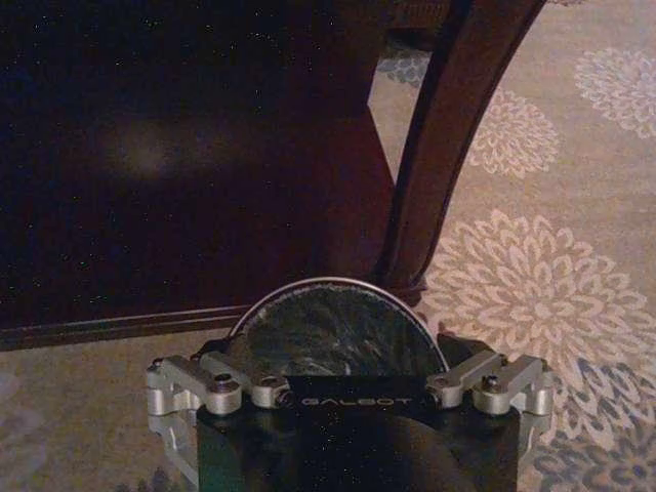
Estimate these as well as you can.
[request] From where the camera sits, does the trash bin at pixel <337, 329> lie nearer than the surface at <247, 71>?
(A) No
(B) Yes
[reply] B
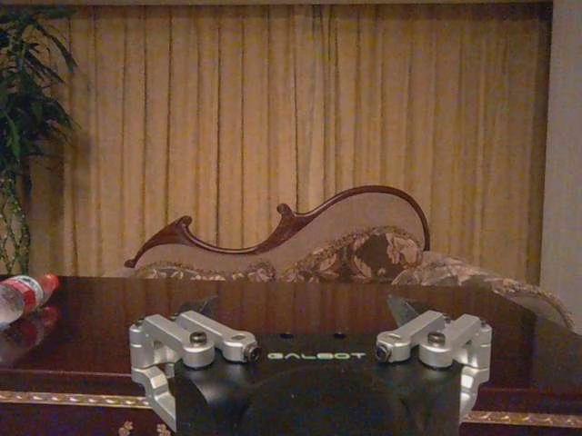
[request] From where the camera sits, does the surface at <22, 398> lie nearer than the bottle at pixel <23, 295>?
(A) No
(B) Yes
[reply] B
